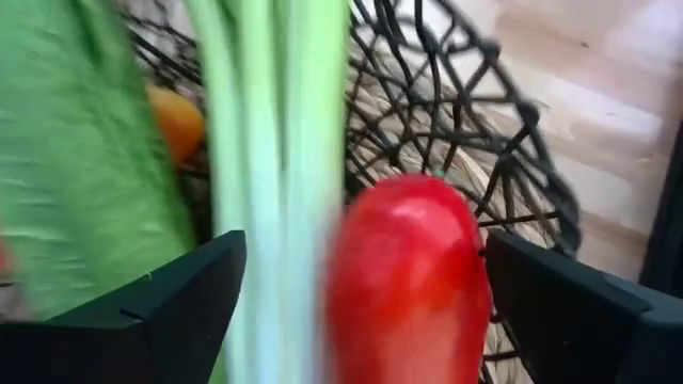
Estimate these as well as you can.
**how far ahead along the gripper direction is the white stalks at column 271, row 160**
23 mm

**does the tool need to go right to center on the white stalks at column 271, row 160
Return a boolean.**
false

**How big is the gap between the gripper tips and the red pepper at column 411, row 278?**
14 mm

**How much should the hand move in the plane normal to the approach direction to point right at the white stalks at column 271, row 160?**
left 35 mm and up 24 mm

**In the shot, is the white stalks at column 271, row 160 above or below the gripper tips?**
above

